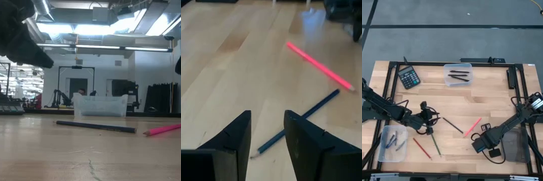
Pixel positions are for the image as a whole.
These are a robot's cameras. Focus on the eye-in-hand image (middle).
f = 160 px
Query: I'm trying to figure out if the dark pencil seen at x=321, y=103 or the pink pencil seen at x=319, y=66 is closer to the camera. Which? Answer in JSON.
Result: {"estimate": "dark pencil"}
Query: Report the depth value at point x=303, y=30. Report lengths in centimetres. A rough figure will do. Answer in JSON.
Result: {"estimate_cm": 41}
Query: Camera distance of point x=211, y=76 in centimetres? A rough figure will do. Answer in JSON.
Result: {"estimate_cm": 30}
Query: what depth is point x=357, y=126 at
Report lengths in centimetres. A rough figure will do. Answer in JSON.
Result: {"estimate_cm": 23}
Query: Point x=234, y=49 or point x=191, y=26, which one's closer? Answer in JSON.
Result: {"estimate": "point x=234, y=49"}
